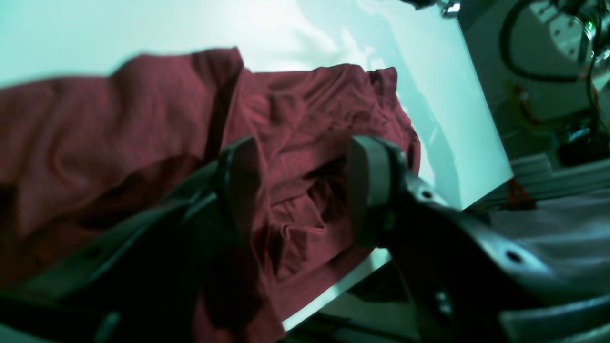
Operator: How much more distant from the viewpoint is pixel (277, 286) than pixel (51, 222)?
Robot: 68mm
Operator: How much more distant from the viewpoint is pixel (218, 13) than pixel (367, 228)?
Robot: 120mm
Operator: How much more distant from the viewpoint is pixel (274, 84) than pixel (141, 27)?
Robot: 61mm
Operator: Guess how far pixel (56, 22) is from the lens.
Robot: 137mm
